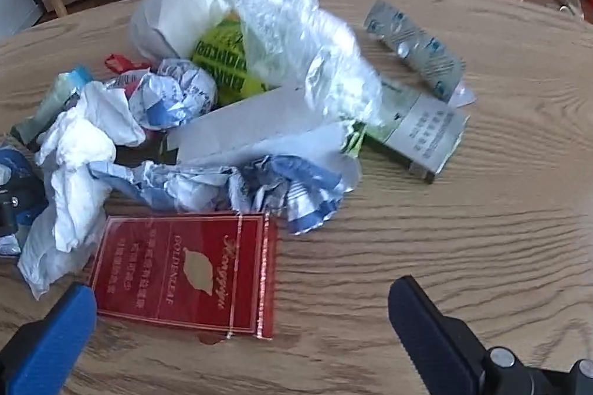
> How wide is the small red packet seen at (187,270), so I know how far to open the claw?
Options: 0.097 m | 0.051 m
0.051 m
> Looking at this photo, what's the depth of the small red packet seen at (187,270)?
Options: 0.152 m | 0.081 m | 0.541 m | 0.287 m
0.152 m
